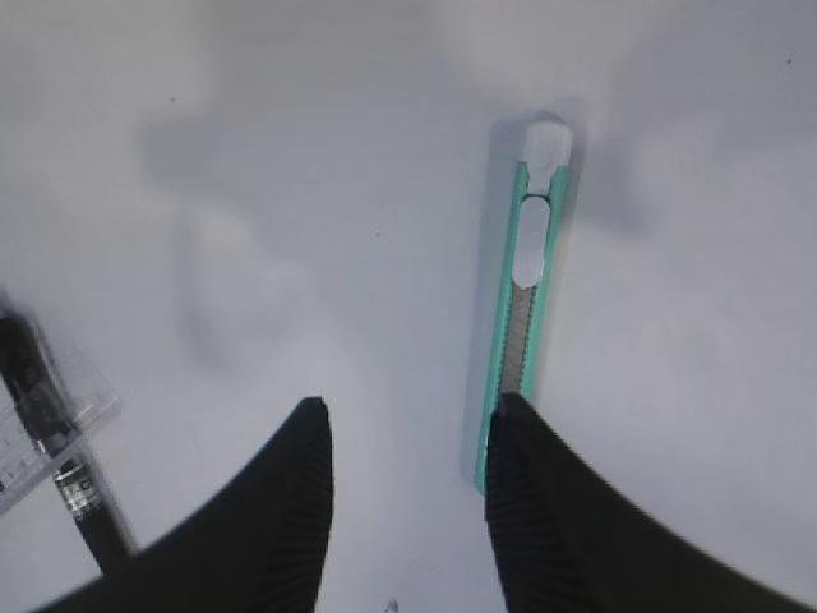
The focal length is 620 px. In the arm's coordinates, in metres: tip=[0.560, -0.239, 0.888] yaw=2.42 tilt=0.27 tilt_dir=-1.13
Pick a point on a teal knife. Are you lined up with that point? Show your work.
Teal knife: at (526, 303)
Going straight down, the gripper lands at: (468, 274)
Error right in the image ≈ 0.019 m
Error up in the image ≈ -0.005 m
Image right, in the arm's axes = (cos(yaw), sin(yaw)) = (cos(2.42), sin(2.42)) = (-0.751, 0.661)
Image up, in the arm's axes = (-sin(yaw), cos(yaw)) = (-0.661, -0.751)
Move = error right × image right + error up × image up = 0.019 × (-0.751, 0.661) + (-0.005) × (-0.661, -0.751) = (-0.011, 0.016) m
Goal = tip + move = (0.560, -0.239) + (-0.011, 0.016) = (0.549, -0.223) m
Length of the move = √((-0.011)² + 0.016²) = 0.019 m
Lined up (within 0.02 m)? 0.019 < 0.02, so yes
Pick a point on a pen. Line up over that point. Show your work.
Pen: at (51, 441)
Going straight down, the gripper lands at: (468, 274)
Error right in the image ≈ -0.158 m
Error up in the image ≈ -0.075 m
Image right, in the arm's axes = (cos(yaw), sin(yaw)) = (cos(2.42), sin(2.42)) = (-0.751, 0.661)
Image up, in the arm's axes = (-sin(yaw), cos(yaw)) = (-0.661, -0.751)
Move = error right × image right + error up × image up = -0.158 × (-0.751, 0.661) + (-0.075) × (-0.661, -0.751) = (0.168, -0.048) m
Goal = tip + move = (0.560, -0.239) + (0.168, -0.048) = (0.728, -0.287) m
Length of the move = √(0.168² + (-0.048)²) = 0.175 m
Lined up before the move (within 0.02 m)? 0.175 ≥ 0.02, so no
